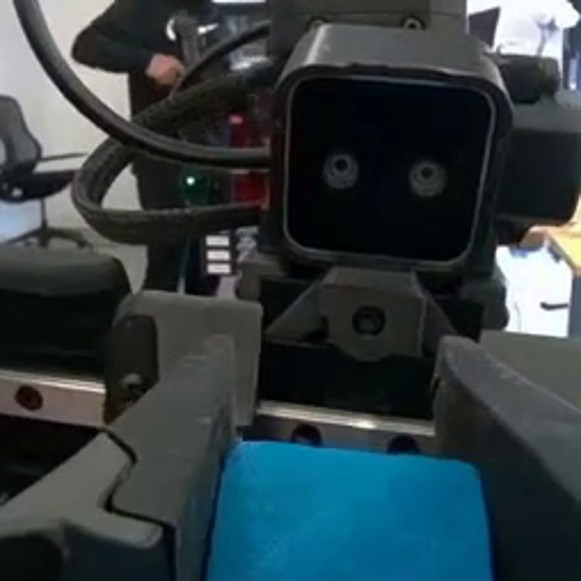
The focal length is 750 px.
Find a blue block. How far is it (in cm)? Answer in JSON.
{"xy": [348, 556], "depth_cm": 7.4}
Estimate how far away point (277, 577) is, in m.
0.072
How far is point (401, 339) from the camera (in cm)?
15.5
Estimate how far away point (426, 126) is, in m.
0.156
